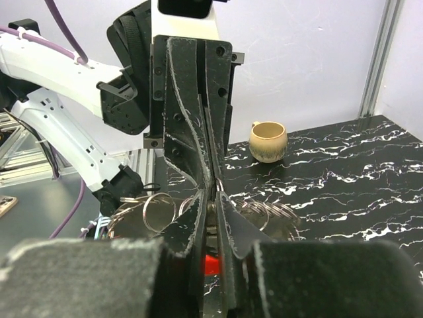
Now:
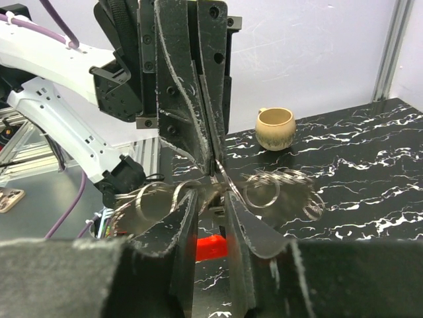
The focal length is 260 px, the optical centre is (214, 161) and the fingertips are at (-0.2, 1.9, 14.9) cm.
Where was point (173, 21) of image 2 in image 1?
[183, 58]
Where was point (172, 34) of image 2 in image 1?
[182, 70]
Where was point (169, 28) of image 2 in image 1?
[179, 65]
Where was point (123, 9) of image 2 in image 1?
[137, 35]
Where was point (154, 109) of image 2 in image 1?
[161, 132]
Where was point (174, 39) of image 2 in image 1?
[184, 74]
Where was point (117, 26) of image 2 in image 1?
[130, 50]
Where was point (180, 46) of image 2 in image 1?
[188, 80]
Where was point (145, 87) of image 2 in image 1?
[154, 111]
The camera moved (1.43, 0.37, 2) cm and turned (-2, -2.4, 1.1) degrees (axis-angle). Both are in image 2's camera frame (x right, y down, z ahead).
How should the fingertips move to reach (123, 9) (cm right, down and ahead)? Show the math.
Same point in image 1: (137, 35)
Lens distortion: small
Without the rotation = (137, 35) rotated by (2, 2.4, -1.1) degrees = (145, 27)
Shift in x = 145 − 123 = 22 px
Pixels from centre = 145 − 214 = -69 px
Depth = (focal length × move right − pixels from centre × move ahead) ÷ shift = (260 × 1.43 − (-69) × 2) ÷ 22 = (371.8 − (-138)) ÷ 22 = 509.8 ÷ 22 = 23.2 cm
Right of the camera ≈ -8.2 cm
Down from the camera ≈ -13.8 cm
Offset = (right, down, depth) − fingertips = (-8.2, -13.8, 23.2) − (-0.2, 1.9, 14.9) = (-8.0, -15.7, 8.3) cm
Between the fingers? no
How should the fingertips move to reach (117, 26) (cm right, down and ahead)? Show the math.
Same point in image 1: (130, 50)
Lens distortion: small
Without the rotation = (130, 50) rotated by (2, 2.4, -1.1) degrees = (138, 42)
Shift in x = 138 − 117 = 21 px
Pixels from centre = 138 − 214 = -76 px
Depth = (focal length × move right − pixels from centre × move ahead) ÷ shift = (260 × 1.43 − (-76) × 2) ÷ 21 = (371.8 − (-152)) ÷ 21 = 523.8 ÷ 21 = 24.9 cm
Right of the camera = (x − centre x) × depth ÷ focal length = (117 − 214) × 24.9 ÷ 260 = -9.3 cm
Down from the camera = (y − centre y) × depth ÷ focal length = (26 − 161) × 24.9 ÷ 260 = -12.9 cm
Offset = (right, down, depth) − fingertips = (-9.3, -12.9, 24.9) − (-0.2, 1.9, 14.9) = (-9.1, -14.8, 10.0) cm
Between the fingers? no
